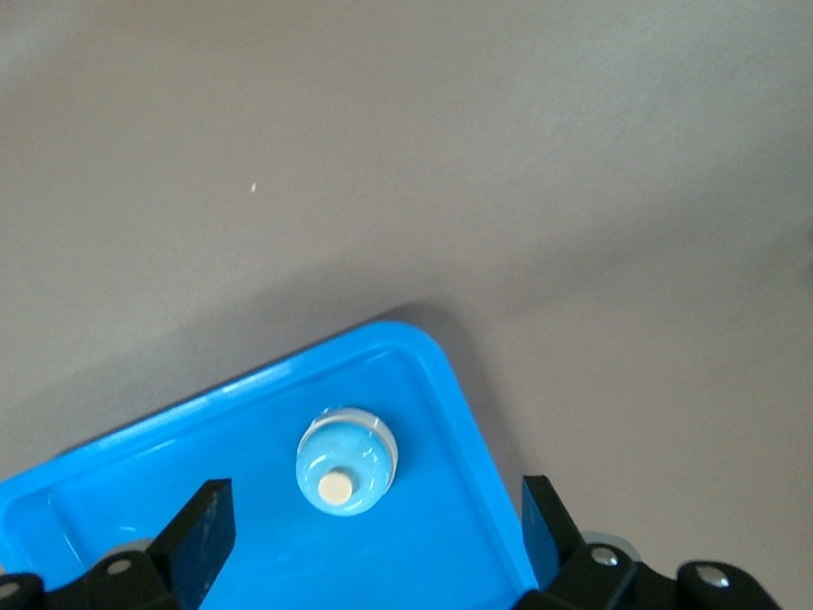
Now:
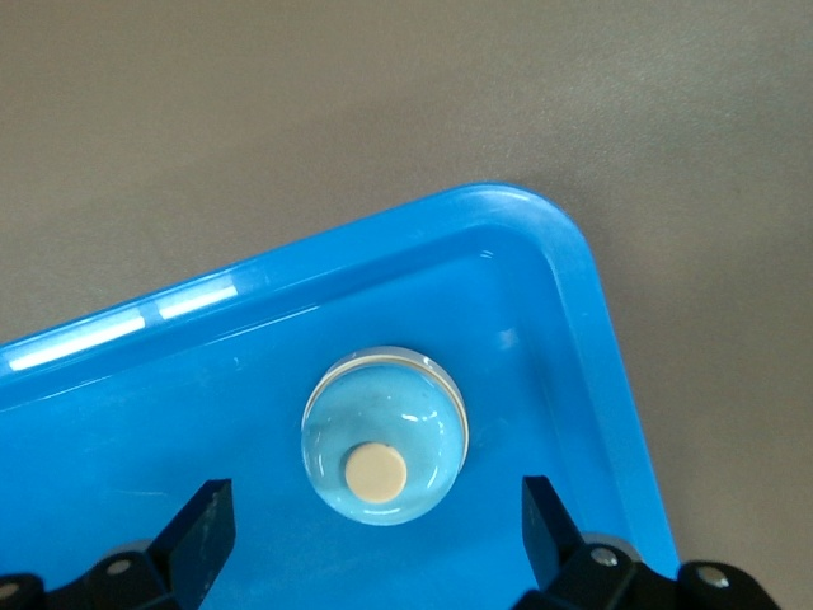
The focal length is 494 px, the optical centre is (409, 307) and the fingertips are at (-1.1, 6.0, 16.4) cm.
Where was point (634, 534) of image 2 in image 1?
[496, 520]
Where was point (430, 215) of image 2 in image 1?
[355, 340]
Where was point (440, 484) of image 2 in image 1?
[376, 490]
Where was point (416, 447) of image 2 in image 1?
[358, 471]
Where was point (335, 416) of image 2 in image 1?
[314, 454]
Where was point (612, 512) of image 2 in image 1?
[483, 506]
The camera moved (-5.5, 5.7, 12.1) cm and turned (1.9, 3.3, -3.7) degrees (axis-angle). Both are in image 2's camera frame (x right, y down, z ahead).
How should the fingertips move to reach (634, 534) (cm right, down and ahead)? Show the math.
Match in image 1: (496, 520)
Lens distortion: small
Without the rotation = (496, 520) rotated by (-1.9, -3.3, 3.7) degrees = (454, 542)
Shift in x = 454 − 634 = -180 px
Pixels from centre = 454 − 409 = 45 px
Depth = (focal length × move right − pixels from centre × move ahead) / shift = (494 × (-5.5) − 45 × 12.1) / (-180) = (-2717 − 544.5) / (-180) = -3261.5 / (-180) = 18.1 cm
Right of the camera ≈ 8.4 cm
Down from the camera ≈ 8.4 cm
From the fingertips = (right, down, depth) − fingertips = (8.4, 8.4, 18.1) − (-1.1, 6.0, 16.4) = (9.5, 2.4, 1.7) cm
Would closing now pinch that exact spot? no
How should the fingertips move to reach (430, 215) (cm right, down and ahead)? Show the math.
Match in image 1: (355, 340)
Lens distortion: small
Without the rotation = (355, 340) rotated by (-1.9, -3.3, 3.7) degrees = (323, 352)
Shift in y = 352 − 215 = 137 px
Pixels from centre = 352 − 307 = 45 px
Depth = (focal length × move down − pixels from centre × move ahead) / shift = (494 × 5.7 − 45 × 12.1) / 137 = (2815.8 − 544.5) / 137 = 2271.3 / 137 = 16.6 cm
Right of the camera = (x − centre x) × depth / focal length = (430 − 409) × 16.6 / 494 = 0.7 cm
Down from the camera = (y − centre y) × depth / focal length = (215 − 307) × 16.6 / 494 = -3.1 cm
From the fingertips = (right, down, depth) − fingertips = (0.7, -3.1, 16.6) − (-1.1, 6.0, 16.4) = (1.8, -9.1, 0.2) cm
Would closing now pinch that exact spot? no
